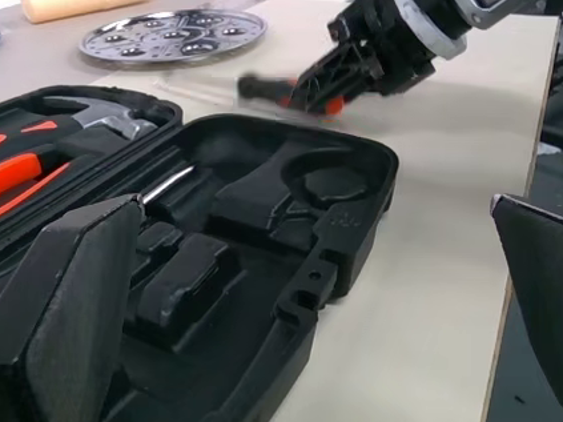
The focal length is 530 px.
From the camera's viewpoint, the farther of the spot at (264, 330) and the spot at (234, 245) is the spot at (234, 245).
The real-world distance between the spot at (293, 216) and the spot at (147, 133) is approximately 4.4in.
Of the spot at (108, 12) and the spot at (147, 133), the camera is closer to the spot at (147, 133).
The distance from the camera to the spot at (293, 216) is 9.9in.
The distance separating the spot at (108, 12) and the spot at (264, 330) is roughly 25.3in.
